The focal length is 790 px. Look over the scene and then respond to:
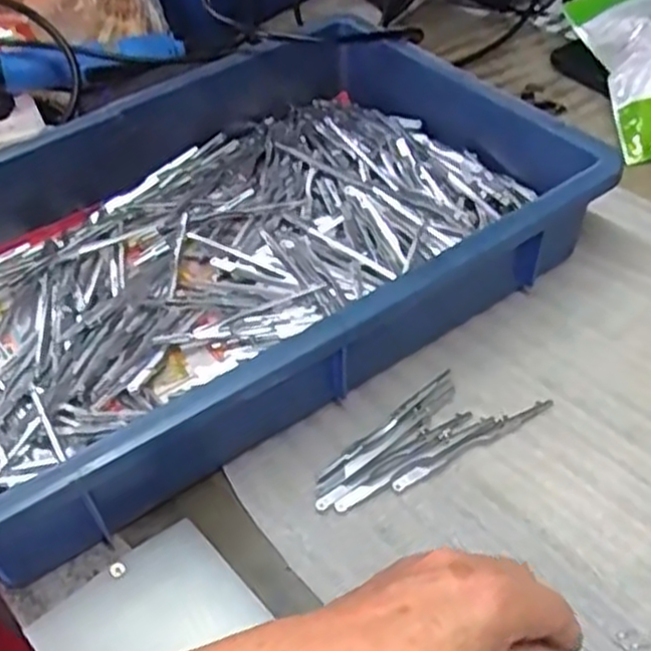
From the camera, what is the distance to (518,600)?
0.30 metres

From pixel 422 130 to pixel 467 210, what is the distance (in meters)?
0.11

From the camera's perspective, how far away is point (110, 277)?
550 millimetres

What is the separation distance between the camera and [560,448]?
0.43m

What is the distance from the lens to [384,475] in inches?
16.79

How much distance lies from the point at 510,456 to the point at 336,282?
0.16m

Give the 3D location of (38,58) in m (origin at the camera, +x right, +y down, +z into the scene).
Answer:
(-0.244, -0.227, 0.670)

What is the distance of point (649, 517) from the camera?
0.40m

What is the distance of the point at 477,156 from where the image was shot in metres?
0.58

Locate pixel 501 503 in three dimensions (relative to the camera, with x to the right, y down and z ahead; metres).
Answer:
(0.091, 0.093, 0.410)

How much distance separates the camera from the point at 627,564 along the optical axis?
0.38 meters

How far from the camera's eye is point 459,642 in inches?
11.07

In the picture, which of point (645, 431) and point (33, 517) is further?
point (645, 431)

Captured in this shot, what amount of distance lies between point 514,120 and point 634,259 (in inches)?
4.84

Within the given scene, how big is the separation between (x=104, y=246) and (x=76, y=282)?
41mm

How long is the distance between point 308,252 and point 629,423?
0.751ft

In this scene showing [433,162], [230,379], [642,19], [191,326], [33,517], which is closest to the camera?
[33,517]

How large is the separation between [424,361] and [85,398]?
8.08 inches

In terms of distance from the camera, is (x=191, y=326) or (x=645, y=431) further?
(x=191, y=326)

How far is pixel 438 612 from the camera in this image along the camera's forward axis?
0.29 metres

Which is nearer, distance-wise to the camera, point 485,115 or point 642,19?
point 485,115

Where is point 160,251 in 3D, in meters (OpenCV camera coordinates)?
(-0.120, -0.053, 0.568)

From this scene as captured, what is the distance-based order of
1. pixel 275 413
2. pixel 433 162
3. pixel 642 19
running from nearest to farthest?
pixel 275 413 → pixel 433 162 → pixel 642 19
